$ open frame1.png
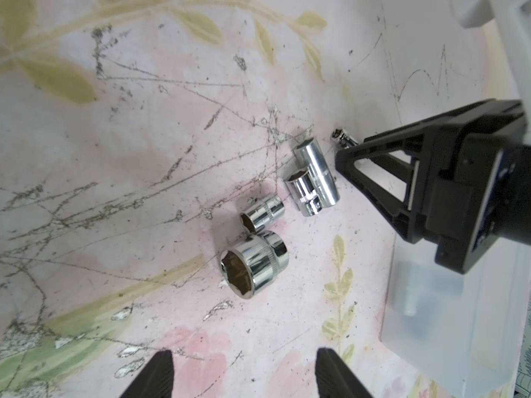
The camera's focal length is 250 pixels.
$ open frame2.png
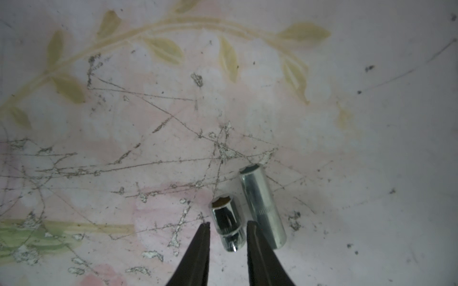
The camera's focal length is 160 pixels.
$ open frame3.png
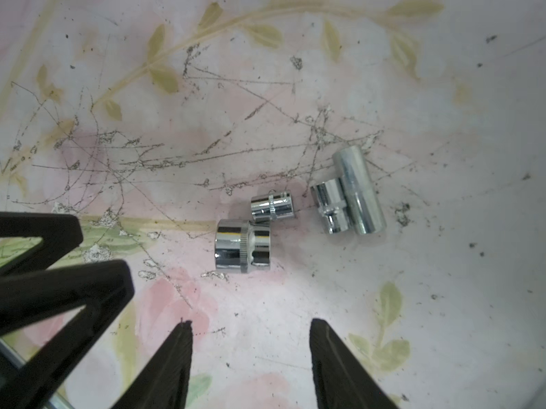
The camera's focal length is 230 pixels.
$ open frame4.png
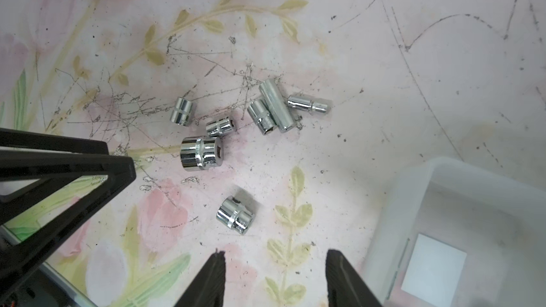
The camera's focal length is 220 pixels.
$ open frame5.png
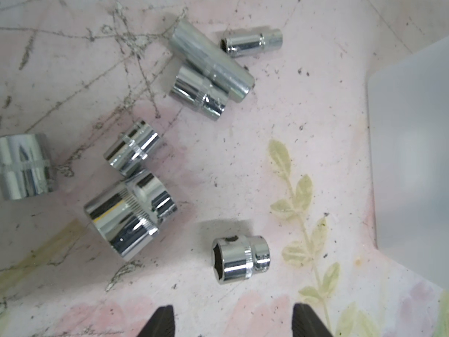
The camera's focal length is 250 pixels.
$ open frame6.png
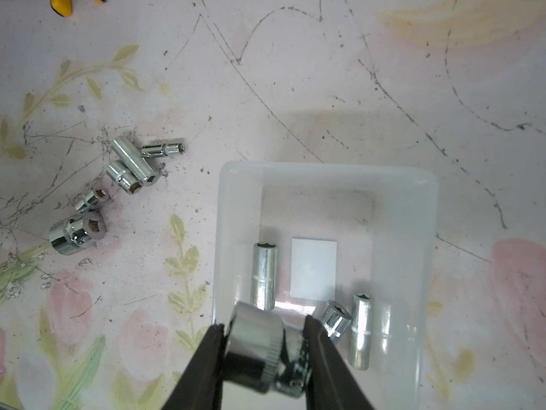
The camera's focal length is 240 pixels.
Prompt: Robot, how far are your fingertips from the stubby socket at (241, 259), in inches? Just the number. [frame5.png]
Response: 1.7

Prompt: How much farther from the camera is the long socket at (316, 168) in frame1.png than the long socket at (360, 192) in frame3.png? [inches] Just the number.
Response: 1.8

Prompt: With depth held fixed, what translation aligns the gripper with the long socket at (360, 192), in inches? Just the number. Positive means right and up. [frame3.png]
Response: [2.4, 1.3]

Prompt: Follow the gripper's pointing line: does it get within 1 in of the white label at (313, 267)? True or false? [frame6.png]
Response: False

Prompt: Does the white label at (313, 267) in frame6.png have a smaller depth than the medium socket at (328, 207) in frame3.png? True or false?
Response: False

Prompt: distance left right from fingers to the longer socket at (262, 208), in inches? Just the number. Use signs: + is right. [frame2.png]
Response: 0.8

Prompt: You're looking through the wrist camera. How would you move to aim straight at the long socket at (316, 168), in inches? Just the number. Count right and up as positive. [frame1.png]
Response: [2.0, 1.5]

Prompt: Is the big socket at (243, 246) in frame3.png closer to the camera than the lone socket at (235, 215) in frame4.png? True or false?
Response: True

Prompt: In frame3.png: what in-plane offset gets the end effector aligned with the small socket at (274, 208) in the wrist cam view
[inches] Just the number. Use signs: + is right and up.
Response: [0.6, 0.8]

